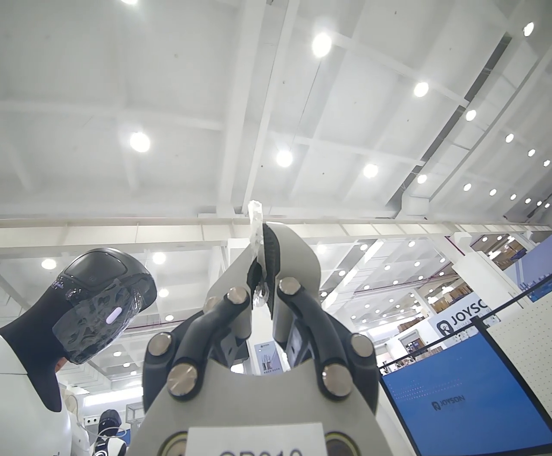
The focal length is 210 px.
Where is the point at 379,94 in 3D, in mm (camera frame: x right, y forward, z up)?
(2275, 4011, 2769)

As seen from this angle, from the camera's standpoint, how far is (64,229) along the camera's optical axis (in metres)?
3.50

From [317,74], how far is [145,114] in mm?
3149

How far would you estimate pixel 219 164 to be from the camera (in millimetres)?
4292

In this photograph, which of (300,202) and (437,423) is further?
(300,202)

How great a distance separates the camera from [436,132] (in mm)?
4813

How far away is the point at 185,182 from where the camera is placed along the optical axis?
439.7cm

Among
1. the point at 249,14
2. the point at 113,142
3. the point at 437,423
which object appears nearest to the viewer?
the point at 437,423

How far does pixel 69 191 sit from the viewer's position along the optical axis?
3.95 m

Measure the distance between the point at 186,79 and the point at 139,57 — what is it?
2.451 ft

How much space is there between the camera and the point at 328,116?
415.2 centimetres

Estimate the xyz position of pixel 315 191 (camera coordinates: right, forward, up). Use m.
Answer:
(1.194, 5.311, 0.955)

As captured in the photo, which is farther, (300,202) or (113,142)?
(300,202)

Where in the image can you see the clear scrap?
[256,222]

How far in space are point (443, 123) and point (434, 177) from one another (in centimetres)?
144.1

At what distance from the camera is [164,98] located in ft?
11.38

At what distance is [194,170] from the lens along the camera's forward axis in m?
4.27

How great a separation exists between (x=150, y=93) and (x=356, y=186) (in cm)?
501.4
